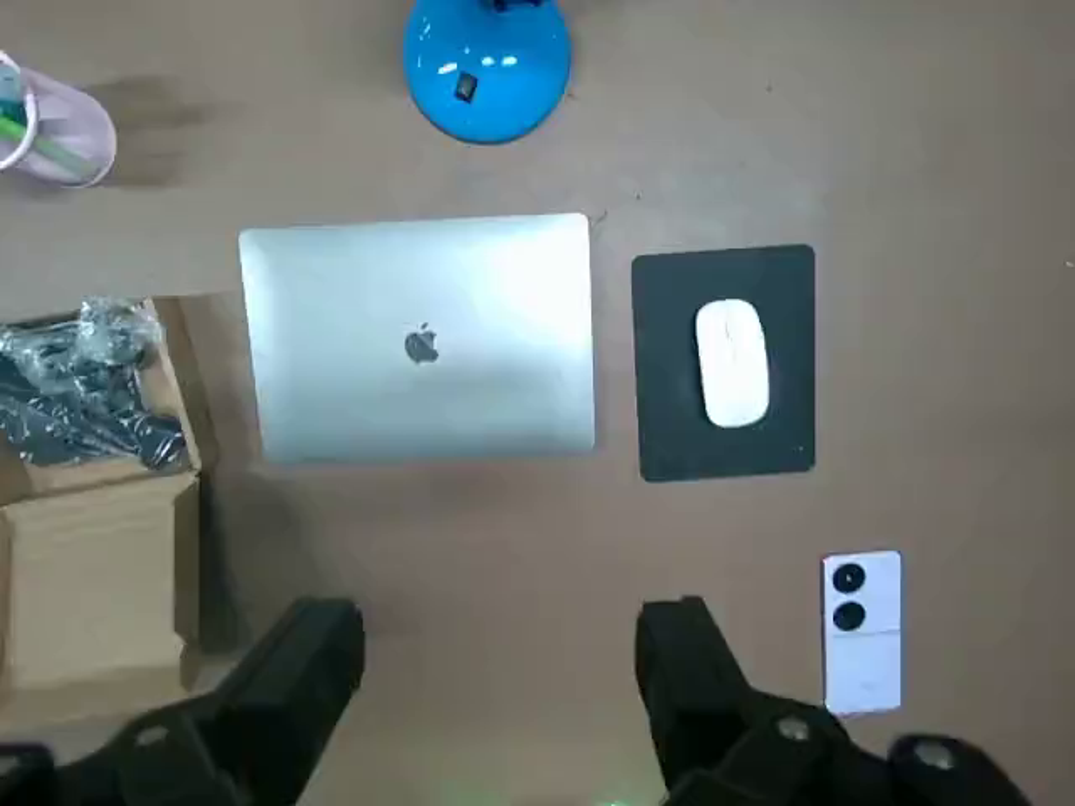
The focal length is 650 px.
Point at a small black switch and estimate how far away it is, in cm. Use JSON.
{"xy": [464, 91], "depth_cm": 51.7}
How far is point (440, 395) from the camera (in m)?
0.587
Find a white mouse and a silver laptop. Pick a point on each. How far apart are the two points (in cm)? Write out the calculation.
White mouse: pixel (733, 360), depth ≈ 56.3 cm
Silver laptop: pixel (412, 340), depth ≈ 57.9 cm
Difference in the image plane ≈ 28.2 cm
Depth difference = 57.9 - 56.3 = 1.6 cm
Distance = sqrt(difference in the image plane^2 + depth difference^2) = sqrt(28.2^2 + 1.6^2) = 28.2 cm
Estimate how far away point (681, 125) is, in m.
0.555
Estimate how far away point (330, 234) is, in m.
0.563
